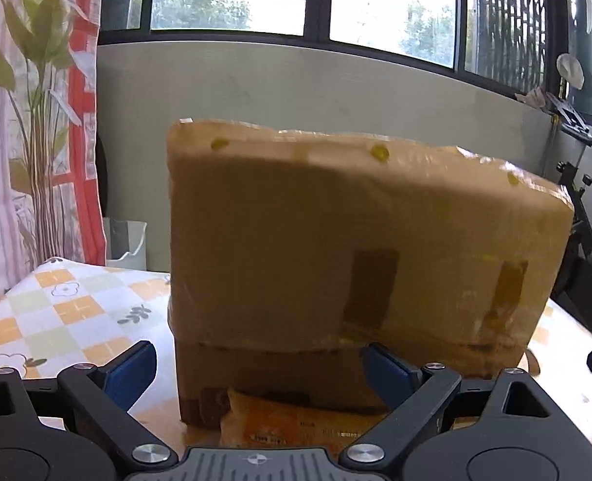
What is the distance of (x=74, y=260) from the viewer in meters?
0.637

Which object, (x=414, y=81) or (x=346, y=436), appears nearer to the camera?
(x=346, y=436)

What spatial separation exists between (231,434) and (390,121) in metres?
1.492

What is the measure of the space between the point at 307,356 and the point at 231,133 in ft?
0.490

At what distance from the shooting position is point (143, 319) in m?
0.397

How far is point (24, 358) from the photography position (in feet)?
0.938

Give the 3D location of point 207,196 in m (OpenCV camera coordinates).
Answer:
(-0.047, -0.024, 0.191)

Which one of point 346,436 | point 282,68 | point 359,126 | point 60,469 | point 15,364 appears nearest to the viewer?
point 60,469

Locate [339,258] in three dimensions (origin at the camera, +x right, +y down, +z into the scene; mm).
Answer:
(25, 10, 210)

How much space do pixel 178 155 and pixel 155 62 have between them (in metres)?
1.314

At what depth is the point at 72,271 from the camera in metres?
0.479

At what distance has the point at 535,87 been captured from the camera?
1.693m

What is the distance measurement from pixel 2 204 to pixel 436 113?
1.621 meters

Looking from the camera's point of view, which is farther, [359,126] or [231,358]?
[359,126]

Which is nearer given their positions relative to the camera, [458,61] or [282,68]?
[282,68]

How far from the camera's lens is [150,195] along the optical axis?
1.394 m

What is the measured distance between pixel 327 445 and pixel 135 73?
1436 millimetres

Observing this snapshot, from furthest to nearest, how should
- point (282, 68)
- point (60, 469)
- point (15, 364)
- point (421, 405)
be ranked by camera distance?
1. point (282, 68)
2. point (15, 364)
3. point (421, 405)
4. point (60, 469)

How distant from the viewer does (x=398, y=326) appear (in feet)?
0.760

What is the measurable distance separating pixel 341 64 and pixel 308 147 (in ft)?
4.483

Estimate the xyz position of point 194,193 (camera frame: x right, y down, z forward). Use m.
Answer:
(-0.054, -0.026, 0.190)

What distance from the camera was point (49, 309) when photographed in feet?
1.229

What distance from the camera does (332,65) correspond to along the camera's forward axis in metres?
1.362
